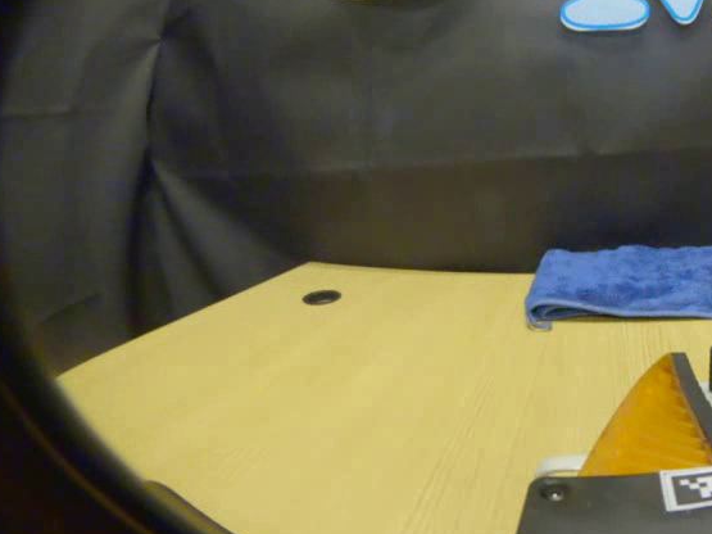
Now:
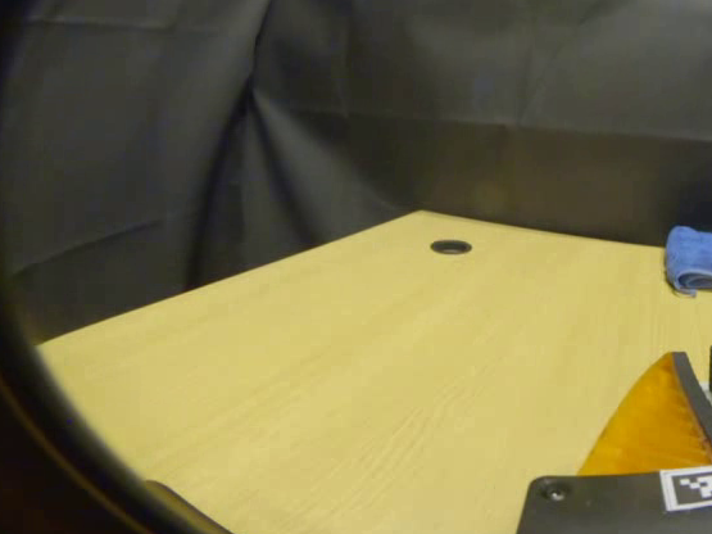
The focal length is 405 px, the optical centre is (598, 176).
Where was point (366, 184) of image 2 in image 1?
[261, 243]
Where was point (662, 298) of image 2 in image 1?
[519, 332]
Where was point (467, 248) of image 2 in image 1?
[337, 296]
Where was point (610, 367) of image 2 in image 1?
[424, 422]
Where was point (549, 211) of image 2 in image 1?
[419, 249]
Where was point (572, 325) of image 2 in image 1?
[405, 375]
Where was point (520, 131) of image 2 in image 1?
[373, 172]
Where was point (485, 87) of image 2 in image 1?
[336, 132]
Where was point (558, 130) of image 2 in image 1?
[408, 165]
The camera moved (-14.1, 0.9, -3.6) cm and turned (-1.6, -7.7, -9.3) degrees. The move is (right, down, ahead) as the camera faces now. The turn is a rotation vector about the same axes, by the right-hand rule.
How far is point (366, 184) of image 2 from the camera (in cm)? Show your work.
In image 1: (261, 243)
Lens distortion: too large to triangulate
Depth ≈ 70.6 cm
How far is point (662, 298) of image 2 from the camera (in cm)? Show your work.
In image 1: (519, 332)
Lens distortion: too large to triangulate
Depth ≈ 45.3 cm
